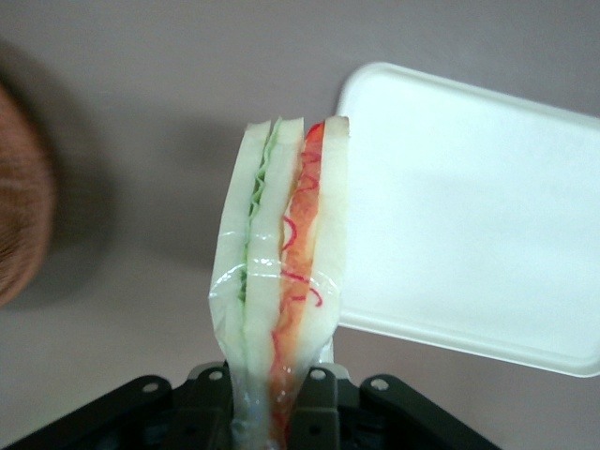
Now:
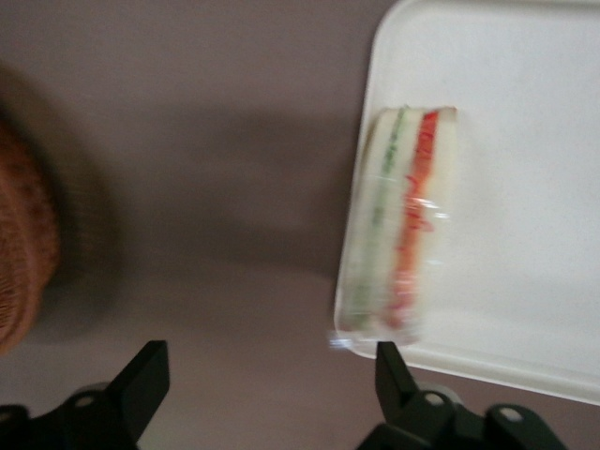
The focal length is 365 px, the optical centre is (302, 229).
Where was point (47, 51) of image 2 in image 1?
[75, 51]
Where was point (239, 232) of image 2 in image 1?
hidden
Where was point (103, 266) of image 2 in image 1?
[94, 239]
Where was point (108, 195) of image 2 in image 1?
[110, 177]
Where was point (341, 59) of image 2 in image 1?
[318, 97]
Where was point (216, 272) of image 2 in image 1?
[199, 248]
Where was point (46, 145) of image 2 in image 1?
[57, 128]
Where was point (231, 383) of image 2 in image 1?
[198, 345]
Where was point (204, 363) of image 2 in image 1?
[177, 327]
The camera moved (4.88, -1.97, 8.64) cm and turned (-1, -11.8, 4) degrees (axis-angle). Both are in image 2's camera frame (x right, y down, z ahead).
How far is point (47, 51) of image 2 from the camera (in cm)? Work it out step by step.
In image 1: (75, 51)
Lens distortion: small
Without the rotation = (75, 51) rotated by (1, 11.8, -4) degrees = (157, 74)
Shift in x = 157 - 47 = 110 px
Pixels from centre = 157 - 302 = -145 px
Depth = (focal length · move right - pixels from centre · move ahead) / shift = (365 · 4.88 - (-145) · 8.64) / 110 = (1781.2 - (-1252.8)) / 110 = 3034 / 110 = 27.6 cm
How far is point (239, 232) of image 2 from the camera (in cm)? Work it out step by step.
In image 1: hidden, so can't triangulate
Depth by eye ≈ 30.1 cm
